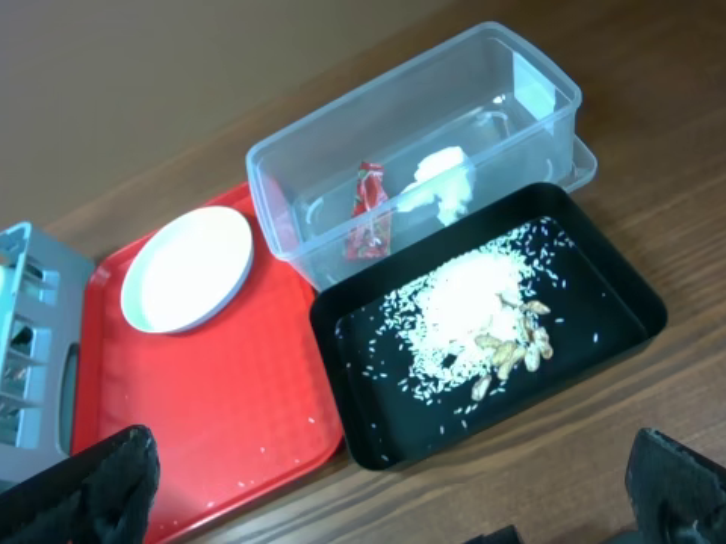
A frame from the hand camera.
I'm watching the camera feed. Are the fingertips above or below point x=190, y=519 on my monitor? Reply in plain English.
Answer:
The fingertips appear above point x=190, y=519 in the picture.
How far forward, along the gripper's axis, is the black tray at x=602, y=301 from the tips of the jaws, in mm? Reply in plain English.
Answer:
The axial distance from the jaws to the black tray at x=602, y=301 is 303 mm.
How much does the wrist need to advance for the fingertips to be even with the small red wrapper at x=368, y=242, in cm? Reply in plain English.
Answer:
Along the gripper's pointing direction, the small red wrapper at x=368, y=242 lies ahead of the fingertips by 36.0 cm.
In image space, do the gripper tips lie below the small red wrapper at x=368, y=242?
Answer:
Yes.
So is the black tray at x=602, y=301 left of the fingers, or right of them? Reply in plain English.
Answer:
For alignment with the black tray at x=602, y=301, the direction of travel is right.
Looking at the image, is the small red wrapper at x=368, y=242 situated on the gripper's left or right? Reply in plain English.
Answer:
In the photo, the small red wrapper at x=368, y=242 is found to the left of the gripper.
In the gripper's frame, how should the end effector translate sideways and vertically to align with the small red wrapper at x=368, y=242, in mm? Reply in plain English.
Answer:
The alignment correction needed for the small red wrapper at x=368, y=242 in the gripper frame is 25 mm left and 97 mm down.
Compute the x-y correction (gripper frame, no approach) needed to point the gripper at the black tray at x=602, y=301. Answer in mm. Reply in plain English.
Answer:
The alignment correction needed for the black tray at x=602, y=301 in the gripper frame is 180 mm right and 129 mm down.
